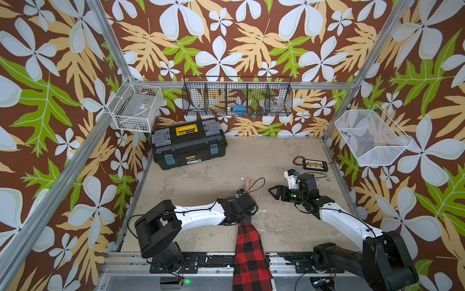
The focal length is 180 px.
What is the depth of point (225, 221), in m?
0.610
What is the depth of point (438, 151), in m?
0.566
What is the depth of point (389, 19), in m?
0.737
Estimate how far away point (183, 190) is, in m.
0.986
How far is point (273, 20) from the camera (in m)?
0.741
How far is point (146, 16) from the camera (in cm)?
73.3
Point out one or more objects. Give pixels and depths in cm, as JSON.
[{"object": "black wire basket back", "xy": [218, 95], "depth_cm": 99.9}, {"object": "red black wire loop", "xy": [304, 163], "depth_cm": 108.2}, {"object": "blue object in basket", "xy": [240, 110], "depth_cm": 95.4}, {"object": "black base rail", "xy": [164, 263], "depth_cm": 61.1}, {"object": "black charging board yellow connectors", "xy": [311, 164], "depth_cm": 106.6}, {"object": "black plastic toolbox", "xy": [189, 143], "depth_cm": 97.0}]
